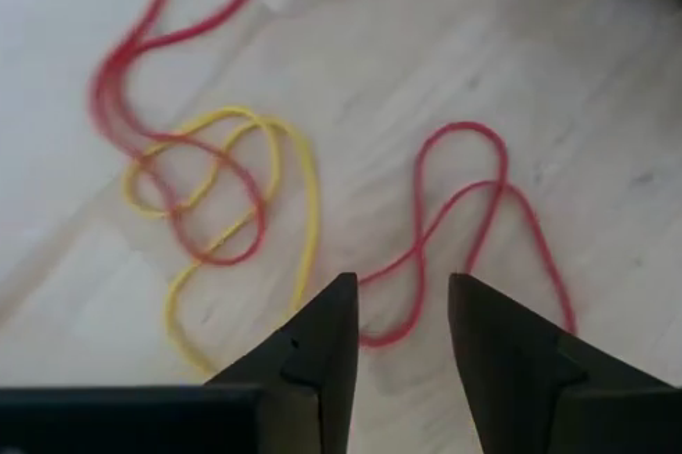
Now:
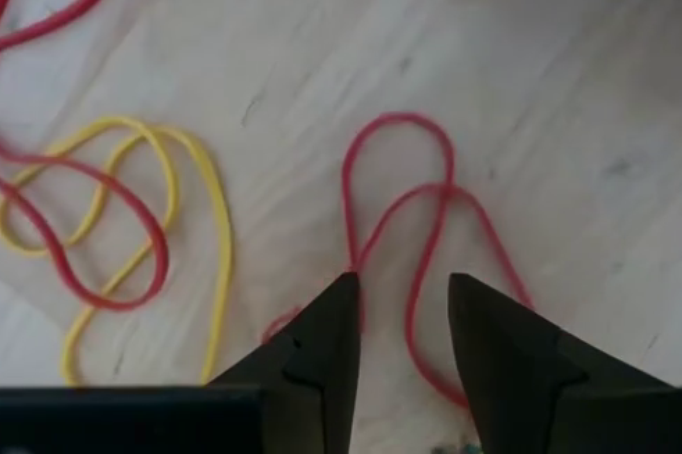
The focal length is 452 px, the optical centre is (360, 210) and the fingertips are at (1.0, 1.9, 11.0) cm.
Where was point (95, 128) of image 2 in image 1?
[216, 115]
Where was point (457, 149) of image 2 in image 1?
[511, 154]
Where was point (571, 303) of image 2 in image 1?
[599, 290]
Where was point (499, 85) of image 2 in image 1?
[547, 105]
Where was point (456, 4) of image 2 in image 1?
[516, 39]
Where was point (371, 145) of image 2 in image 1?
[440, 146]
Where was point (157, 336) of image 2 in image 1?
[248, 291]
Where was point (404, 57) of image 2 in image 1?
[472, 77]
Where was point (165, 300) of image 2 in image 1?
[259, 260]
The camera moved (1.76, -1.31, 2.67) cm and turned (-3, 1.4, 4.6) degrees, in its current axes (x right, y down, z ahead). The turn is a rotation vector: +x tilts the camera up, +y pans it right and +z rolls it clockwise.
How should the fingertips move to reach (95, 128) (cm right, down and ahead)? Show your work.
In image 1: (216, 115)
Lens distortion: small
Without the rotation = (216, 115) rotated by (3, -1.4, -4.6) degrees = (194, 102)
Shift in x = 194 - 95 = 99 px
Pixels from centre = 194 - 360 = -166 px
Depth = (focal length * move right - pixels from centre * move ahead) / shift = (452 * 1.76 - (-166) * 2.67) / 99 = (795.52 - (-443.22)) / 99 = 1238.74 / 99 = 12.5 cm
Right of the camera = (x - centre x) * depth / focal length = (95 - 360) * 12.5 / 452 = -7.3 cm
Down from the camera = (y - centre y) * depth / focal length = (128 - 210) * 12.5 / 452 = -2.3 cm
From the fingertips = (right, down, depth) - fingertips = (-7.3, -2.3, 12.5) - (1.0, 1.9, 11.0) = (-8.3, -4.2, 1.5) cm
Would closing now pinch that exact spot? no
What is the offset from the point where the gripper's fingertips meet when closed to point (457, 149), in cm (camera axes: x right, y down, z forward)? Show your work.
In image 1: (511, 154)
Lens distortion: small
Without the rotation = (511, 154) rotated by (3, -1.4, -4.6) degrees = (494, 119)
Shift in x = 494 - 457 = 37 px
Pixels from centre = 494 - 360 = 134 px
Depth = (focal length * move right - pixels from centre * move ahead) / shift = (452 * 1.76 - 134 * 2.67) / 37 = (795.52 - 357.78) / 37 = 437.74 / 37 = 11.8 cm
Right of the camera = (x - centre x) * depth / focal length = (457 - 360) * 11.8 / 452 = 2.5 cm
Down from the camera = (y - centre y) * depth / focal length = (149 - 210) * 11.8 / 452 = -1.6 cm
From the fingertips = (right, down, depth) - fingertips = (2.5, -1.6, 11.8) - (1.0, 1.9, 11.0) = (1.5, -3.5, 0.8) cm
Would closing now pinch that exact spot? no
